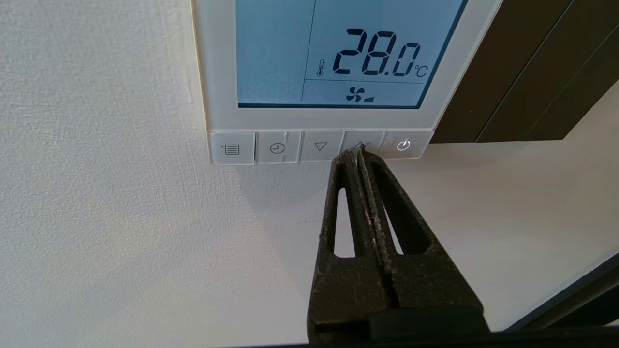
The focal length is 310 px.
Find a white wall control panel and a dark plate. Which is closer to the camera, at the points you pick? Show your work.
White wall control panel: at (218, 73), depth: about 8.9 cm
Dark plate: at (507, 73), depth: about 11.5 cm
Compare the depths: 8.9 < 11.5
Closer: white wall control panel
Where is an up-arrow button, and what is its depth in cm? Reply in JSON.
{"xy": [358, 143], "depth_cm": 11.5}
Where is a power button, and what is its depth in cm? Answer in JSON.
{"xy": [404, 145], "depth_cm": 11.9}
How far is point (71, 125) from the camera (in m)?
0.11
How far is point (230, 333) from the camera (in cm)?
25.4
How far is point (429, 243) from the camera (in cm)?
8.6
